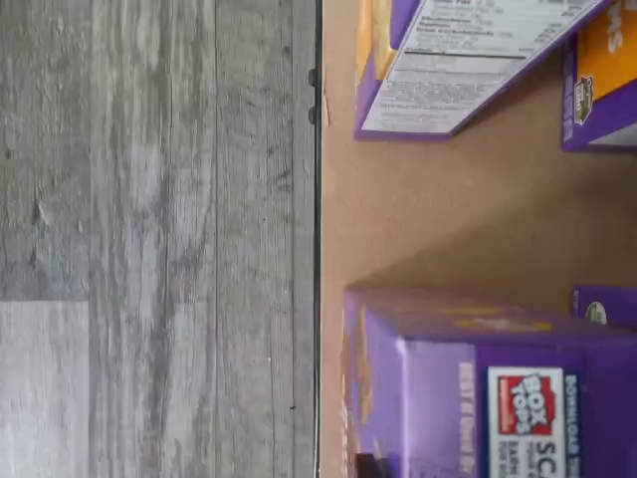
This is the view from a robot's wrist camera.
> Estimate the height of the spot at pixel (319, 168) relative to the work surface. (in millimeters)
~0 mm
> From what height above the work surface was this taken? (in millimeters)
~305 mm
